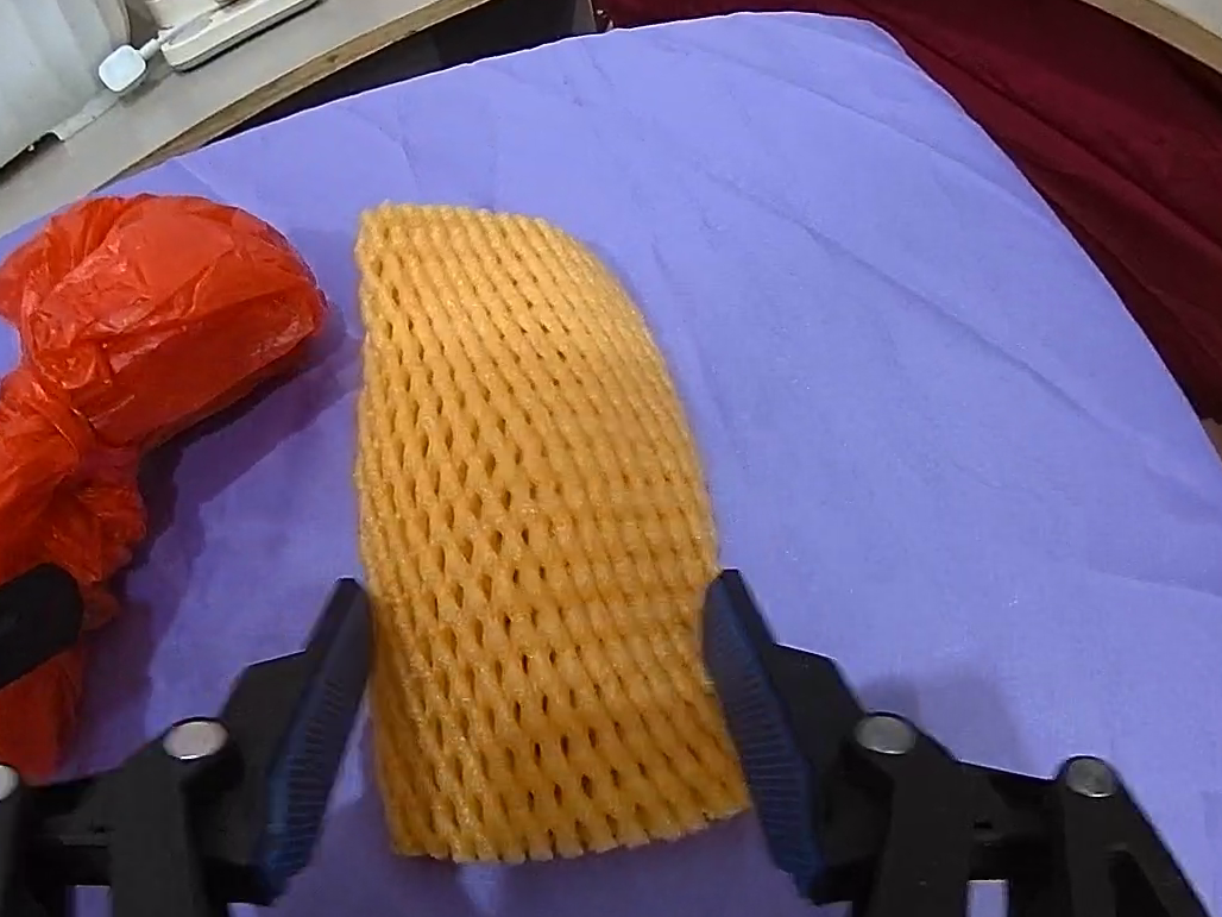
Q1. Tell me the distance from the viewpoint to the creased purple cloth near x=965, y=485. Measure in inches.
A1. 5.2

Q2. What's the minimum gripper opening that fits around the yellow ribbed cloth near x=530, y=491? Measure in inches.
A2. 2.6

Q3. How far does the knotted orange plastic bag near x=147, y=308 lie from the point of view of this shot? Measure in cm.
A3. 13.9

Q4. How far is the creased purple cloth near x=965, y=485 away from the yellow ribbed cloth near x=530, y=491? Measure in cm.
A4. 8.9

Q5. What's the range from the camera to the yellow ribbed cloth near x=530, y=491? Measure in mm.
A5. 127

